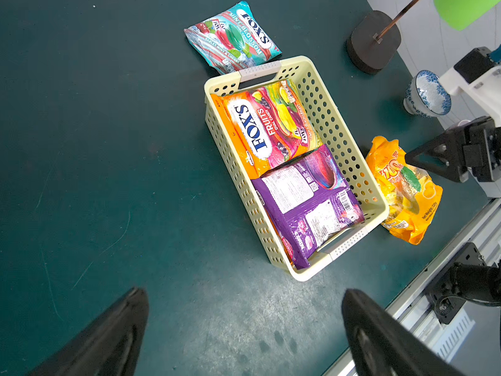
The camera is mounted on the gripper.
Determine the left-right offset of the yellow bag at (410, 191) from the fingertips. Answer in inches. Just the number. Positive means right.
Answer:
12.6
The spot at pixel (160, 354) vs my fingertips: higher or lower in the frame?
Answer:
lower
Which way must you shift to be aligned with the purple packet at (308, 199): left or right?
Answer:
right
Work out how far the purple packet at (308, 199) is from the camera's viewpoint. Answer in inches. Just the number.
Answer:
12.4
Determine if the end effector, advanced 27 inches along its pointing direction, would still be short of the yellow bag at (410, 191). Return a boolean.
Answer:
false
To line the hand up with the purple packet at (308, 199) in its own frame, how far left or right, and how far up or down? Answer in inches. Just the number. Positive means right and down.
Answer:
[3.7, 3.0]
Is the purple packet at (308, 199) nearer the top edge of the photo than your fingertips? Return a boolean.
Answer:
true
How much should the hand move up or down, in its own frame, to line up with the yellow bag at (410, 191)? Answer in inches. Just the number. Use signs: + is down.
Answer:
4.4
